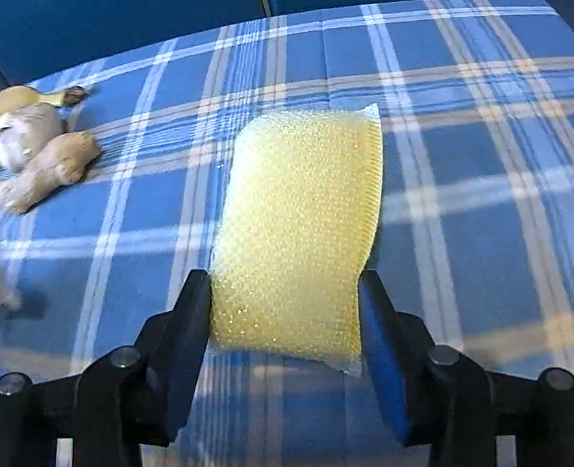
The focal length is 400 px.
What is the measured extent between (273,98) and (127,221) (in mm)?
104

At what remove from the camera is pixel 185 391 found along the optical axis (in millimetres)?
84

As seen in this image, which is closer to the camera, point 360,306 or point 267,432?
point 360,306

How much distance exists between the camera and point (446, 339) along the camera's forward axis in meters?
0.13

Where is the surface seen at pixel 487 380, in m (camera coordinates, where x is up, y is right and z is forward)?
(-0.030, 0.039, 0.068)

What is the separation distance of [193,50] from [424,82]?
6.42 inches

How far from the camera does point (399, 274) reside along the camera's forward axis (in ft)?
0.49

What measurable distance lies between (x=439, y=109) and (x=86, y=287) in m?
0.20

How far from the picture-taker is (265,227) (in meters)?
0.12

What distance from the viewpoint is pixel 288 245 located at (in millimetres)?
121

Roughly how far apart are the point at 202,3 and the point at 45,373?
1.464 feet

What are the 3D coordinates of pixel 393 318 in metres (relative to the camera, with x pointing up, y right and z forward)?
(-0.020, 0.025, 0.090)

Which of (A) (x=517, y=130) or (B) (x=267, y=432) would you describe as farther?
(A) (x=517, y=130)

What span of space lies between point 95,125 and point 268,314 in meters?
0.20

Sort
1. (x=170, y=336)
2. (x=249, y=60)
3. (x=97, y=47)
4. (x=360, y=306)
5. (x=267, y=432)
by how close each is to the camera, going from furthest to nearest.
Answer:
(x=97, y=47), (x=249, y=60), (x=267, y=432), (x=360, y=306), (x=170, y=336)

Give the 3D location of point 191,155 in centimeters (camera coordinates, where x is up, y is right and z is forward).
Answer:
(4.1, -5.1, 20.5)

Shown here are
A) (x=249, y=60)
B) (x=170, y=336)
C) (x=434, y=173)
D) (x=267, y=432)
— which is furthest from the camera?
(x=249, y=60)

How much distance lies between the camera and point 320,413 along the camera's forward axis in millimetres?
132

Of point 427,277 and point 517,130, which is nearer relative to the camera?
point 427,277

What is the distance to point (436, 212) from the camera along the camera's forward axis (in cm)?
15.9

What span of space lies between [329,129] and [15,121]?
0.21 m

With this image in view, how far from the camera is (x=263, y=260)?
12.0 centimetres

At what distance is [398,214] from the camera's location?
16.3 cm
